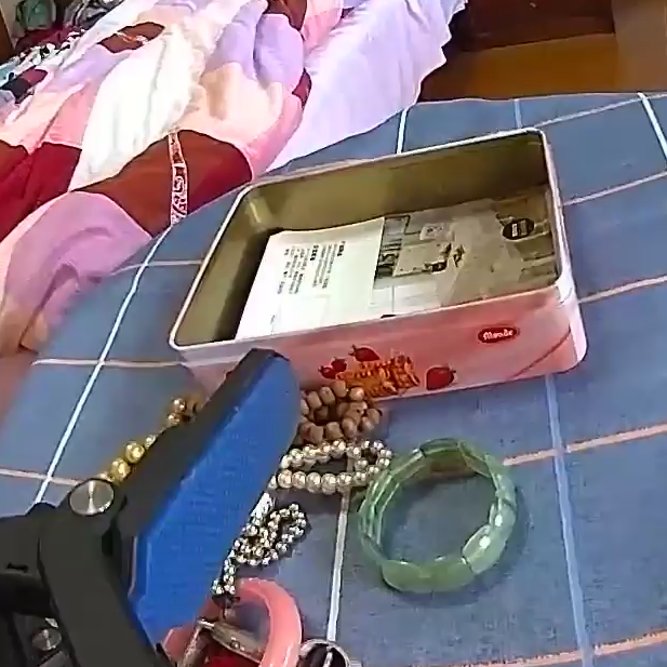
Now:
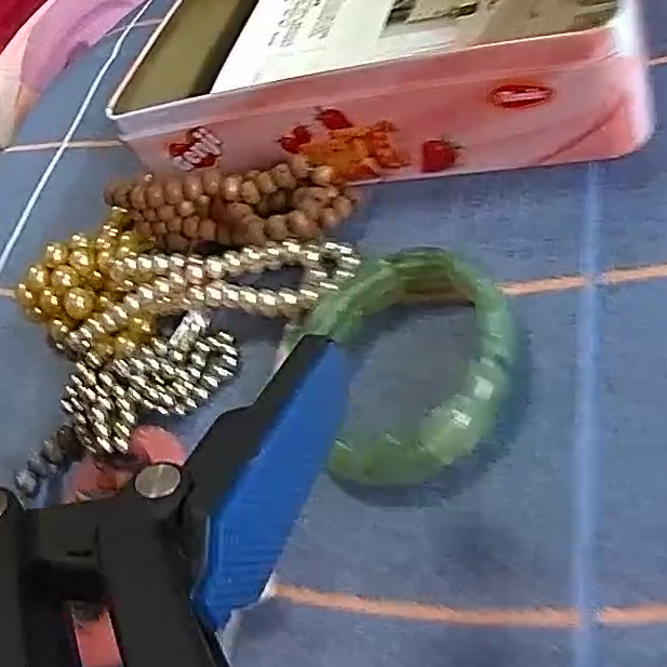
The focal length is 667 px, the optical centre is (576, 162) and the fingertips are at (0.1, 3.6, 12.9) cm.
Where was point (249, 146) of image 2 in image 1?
[300, 374]
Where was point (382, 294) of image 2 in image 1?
[415, 472]
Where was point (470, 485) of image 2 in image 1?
[495, 586]
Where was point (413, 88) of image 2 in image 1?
[423, 332]
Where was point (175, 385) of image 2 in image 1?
[259, 543]
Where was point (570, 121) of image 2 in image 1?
[532, 349]
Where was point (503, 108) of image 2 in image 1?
[485, 344]
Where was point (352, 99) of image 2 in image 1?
[380, 341]
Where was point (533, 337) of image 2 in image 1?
[525, 491]
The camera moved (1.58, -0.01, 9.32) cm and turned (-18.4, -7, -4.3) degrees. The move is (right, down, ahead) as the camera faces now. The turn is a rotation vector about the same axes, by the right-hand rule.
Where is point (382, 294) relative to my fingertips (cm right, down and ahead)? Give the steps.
Same point in image 1: (415, 472)
Lens distortion: too large to triangulate
Depth by eye ≈ 17.9 cm
Right of the camera ≈ -5.4 cm
Down from the camera ≈ 3.7 cm
Offset = (right, down, depth) − fingertips = (-5.4, 3.7, 17.9) − (0.1, 3.6, 12.9) = (-5.5, 0.1, 5.0) cm
Between the fingers? no
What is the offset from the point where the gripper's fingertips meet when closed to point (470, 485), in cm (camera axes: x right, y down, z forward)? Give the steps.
Same point in image 1: (495, 586)
Lens distortion: too large to triangulate
Depth by eye ≈ 14.3 cm
Right of the camera ≈ -2.5 cm
Down from the camera ≈ 7.7 cm
Offset = (right, down, depth) − fingertips = (-2.5, 7.7, 14.3) − (0.1, 3.6, 12.9) = (-2.6, 4.1, 1.4) cm
Between the fingers? no
